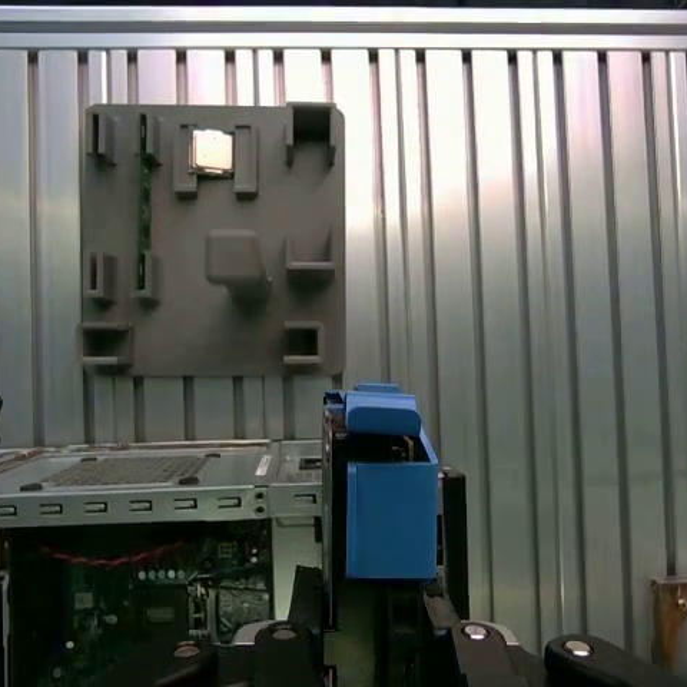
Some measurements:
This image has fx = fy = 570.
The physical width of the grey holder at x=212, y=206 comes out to 8 inches.
